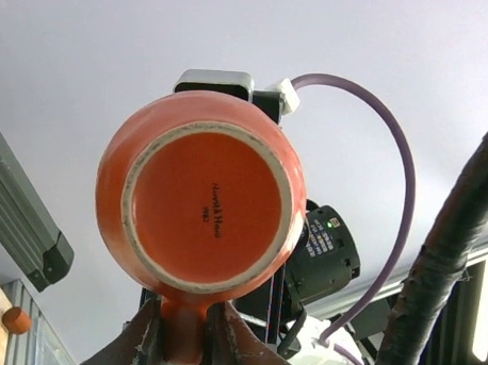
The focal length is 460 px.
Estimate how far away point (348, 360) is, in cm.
49.3
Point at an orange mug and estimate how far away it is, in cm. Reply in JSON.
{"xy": [201, 193], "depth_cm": 10.6}
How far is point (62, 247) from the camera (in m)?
0.421
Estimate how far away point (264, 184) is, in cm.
10.6
